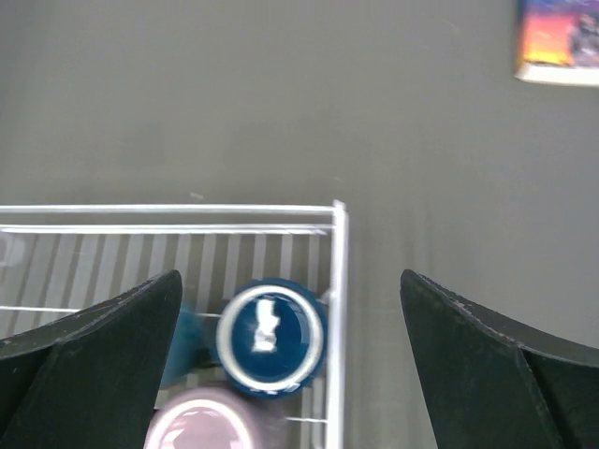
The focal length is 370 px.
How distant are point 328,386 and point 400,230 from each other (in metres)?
0.178

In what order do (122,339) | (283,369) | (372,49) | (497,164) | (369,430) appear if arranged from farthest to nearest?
(372,49), (497,164), (369,430), (283,369), (122,339)

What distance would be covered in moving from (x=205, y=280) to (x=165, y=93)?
0.263 metres

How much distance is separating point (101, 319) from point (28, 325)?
16.55 inches

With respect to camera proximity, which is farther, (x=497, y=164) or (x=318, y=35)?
(x=318, y=35)

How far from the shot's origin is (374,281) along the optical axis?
0.385 metres

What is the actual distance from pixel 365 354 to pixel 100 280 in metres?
0.307

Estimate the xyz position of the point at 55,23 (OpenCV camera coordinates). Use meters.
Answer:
(-0.370, -0.309, 0.550)

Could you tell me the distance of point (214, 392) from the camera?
0.250 m

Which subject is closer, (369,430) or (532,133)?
(369,430)

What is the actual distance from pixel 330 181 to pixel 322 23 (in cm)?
23.3

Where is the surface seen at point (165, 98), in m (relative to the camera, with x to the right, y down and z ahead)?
(-0.179, -0.172, 0.485)

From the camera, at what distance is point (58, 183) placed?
464mm

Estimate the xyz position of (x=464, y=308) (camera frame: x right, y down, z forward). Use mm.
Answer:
(46, 23, 102)

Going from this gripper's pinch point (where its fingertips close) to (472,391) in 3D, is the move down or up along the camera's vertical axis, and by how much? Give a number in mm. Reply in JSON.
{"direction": "down", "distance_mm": 20}

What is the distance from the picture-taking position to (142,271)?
416mm

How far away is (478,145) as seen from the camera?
0.417m

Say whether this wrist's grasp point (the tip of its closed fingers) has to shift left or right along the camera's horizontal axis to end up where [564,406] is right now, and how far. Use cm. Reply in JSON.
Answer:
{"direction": "right", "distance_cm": 4.7}

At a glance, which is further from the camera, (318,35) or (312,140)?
(318,35)

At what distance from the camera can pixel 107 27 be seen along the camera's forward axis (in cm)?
53.6

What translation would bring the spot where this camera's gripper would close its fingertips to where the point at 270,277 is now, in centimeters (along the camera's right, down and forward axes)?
(-2.8, 3.4, 24.9)

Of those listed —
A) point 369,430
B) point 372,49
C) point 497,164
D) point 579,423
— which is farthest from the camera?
point 372,49

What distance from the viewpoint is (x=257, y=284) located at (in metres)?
0.264

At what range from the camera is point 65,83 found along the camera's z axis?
20.16 inches

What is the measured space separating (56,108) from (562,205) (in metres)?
0.643

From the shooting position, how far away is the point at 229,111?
467mm

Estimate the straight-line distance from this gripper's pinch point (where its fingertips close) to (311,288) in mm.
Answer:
245
